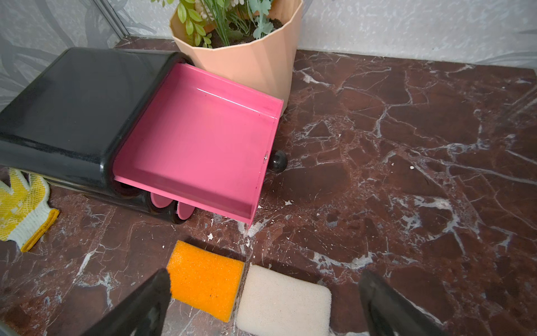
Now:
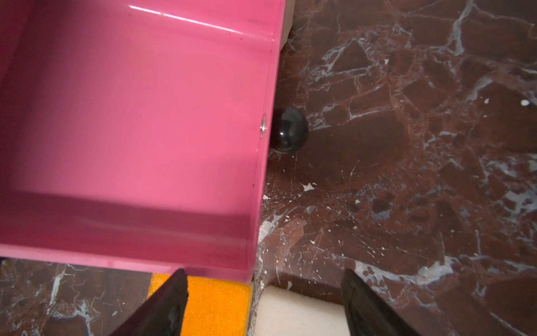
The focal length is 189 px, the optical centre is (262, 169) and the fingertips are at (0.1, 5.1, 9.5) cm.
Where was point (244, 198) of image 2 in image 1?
[250, 194]
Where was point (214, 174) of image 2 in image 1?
[236, 177]
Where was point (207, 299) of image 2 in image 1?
[212, 268]
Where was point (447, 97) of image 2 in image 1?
[372, 159]
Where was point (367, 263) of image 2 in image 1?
[321, 253]
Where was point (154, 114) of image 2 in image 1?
[209, 142]
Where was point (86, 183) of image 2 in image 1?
[168, 171]
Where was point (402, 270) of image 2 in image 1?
[342, 259]
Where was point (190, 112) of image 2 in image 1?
[228, 144]
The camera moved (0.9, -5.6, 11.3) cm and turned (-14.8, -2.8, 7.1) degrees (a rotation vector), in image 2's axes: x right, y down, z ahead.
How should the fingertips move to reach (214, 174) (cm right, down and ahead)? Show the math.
Same point in image 1: (236, 177)
Lens distortion: small
Corrected for the turn = (236, 177) rotated by (14.8, 2.8, -7.1) degrees = (243, 130)
Parallax in y = 130 − 174 = -44 px
Pixels from centre = 130 − 169 = -39 px
Depth = (focal length × move down − pixels from centre × move ahead) ÷ parallax = (189 × (-5.6) − (-39) × 11.3) ÷ (-44) = (-1058.4 − (-440.7)) ÷ (-44) = -617.7 ÷ (-44) = 14.0 cm
Right of the camera = (x − centre x) × depth ÷ focal length = (214 − 262) × 14.0 ÷ 189 = -3.6 cm
Down from the camera = (y − centre y) × depth ÷ focal length = (174 − 169) × 14.0 ÷ 189 = 0.4 cm
From the fingertips = (right, down, depth) − fingertips = (-3.6, 0.4, 14.0) − (0.1, 5.1, 9.5) = (-3.7, -4.7, 4.5) cm
Between the fingers? no
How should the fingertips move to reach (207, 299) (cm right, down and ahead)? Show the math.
Same point in image 1: (212, 268)
Lens distortion: small
Corrected for the turn = (212, 268) rotated by (14.8, 2.8, -7.1) degrees = (234, 216)
Parallax in y = 216 − 299 = -83 px
Pixels from centre = 216 − 169 = 47 px
Depth = (focal length × move down − pixels from centre × move ahead) ÷ parallax = (189 × (-5.6) − 47 × 11.3) ÷ (-83) = (-1058.4 − 531.1) ÷ (-83) = -1589.5 ÷ (-83) = 19.2 cm
Right of the camera ≈ -5.6 cm
Down from the camera ≈ 12.3 cm
From the fingertips = (right, down, depth) − fingertips = (-5.6, 12.3, 19.2) − (0.1, 5.1, 9.5) = (-5.7, 7.2, 9.7) cm
Between the fingers? no
